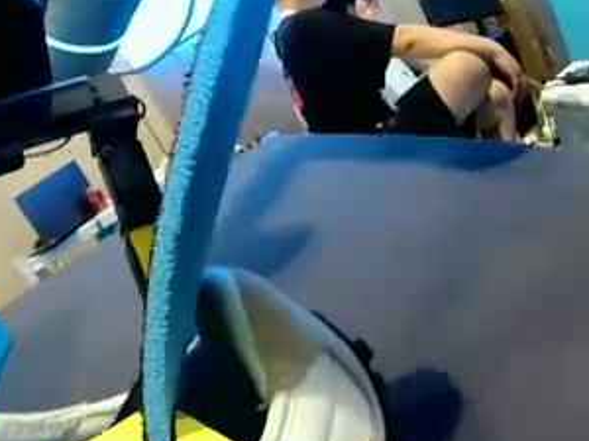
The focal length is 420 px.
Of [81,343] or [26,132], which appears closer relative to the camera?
[26,132]

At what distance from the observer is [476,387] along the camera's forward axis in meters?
0.183

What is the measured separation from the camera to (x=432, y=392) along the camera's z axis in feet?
0.631

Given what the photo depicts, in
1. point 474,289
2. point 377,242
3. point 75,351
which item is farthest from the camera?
point 75,351

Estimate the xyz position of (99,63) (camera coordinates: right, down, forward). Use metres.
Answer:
(-0.161, -0.143, 0.317)

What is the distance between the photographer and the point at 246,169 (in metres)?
0.795

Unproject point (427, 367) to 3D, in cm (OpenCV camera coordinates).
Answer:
(7.7, 7.6, 21.0)

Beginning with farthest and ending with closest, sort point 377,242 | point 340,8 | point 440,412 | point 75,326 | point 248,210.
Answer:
point 340,8
point 248,210
point 75,326
point 377,242
point 440,412

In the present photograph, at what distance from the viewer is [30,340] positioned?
493 mm

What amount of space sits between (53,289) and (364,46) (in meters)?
1.007

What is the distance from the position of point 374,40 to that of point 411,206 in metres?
0.874

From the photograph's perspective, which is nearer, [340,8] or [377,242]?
[377,242]

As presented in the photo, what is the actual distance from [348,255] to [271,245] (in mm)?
112

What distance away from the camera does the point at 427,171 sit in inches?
16.85

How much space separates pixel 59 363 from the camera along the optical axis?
1.267 ft

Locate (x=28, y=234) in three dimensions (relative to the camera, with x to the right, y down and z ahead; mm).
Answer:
(-1512, 60, 2034)

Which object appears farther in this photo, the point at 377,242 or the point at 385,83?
the point at 385,83

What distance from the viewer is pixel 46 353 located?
1.405 ft

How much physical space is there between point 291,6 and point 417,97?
507 mm

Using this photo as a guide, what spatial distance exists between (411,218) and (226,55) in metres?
0.316

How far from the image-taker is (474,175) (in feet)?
1.219

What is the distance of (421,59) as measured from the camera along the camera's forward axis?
3.519ft

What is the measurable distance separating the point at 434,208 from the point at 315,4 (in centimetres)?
112.0
